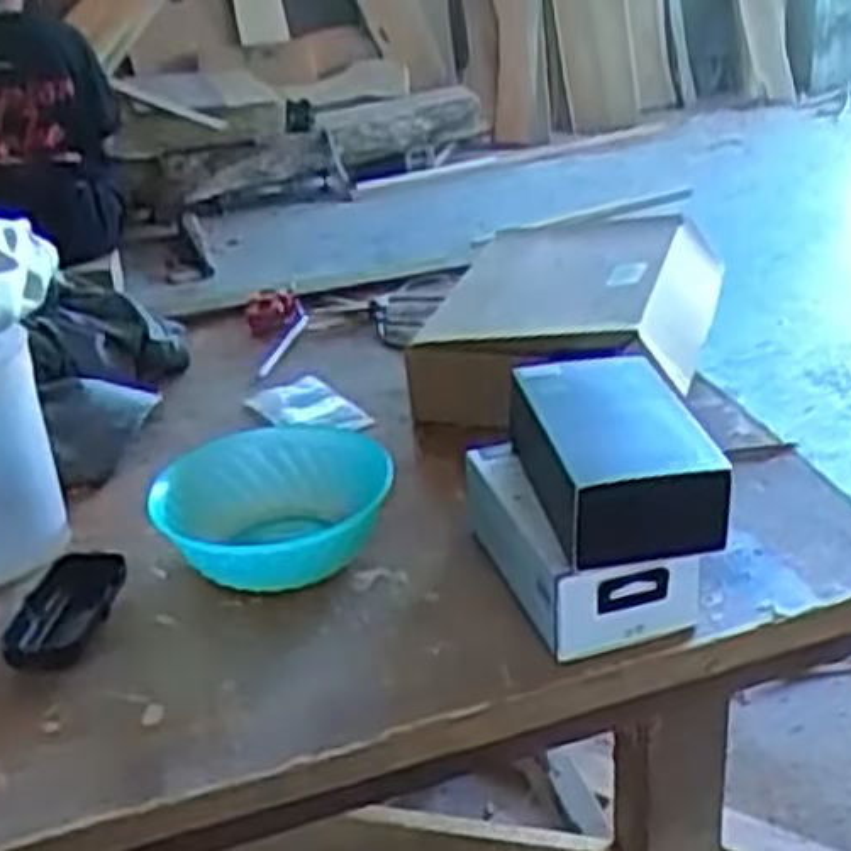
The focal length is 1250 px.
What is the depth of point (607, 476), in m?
0.807
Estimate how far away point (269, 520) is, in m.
0.882
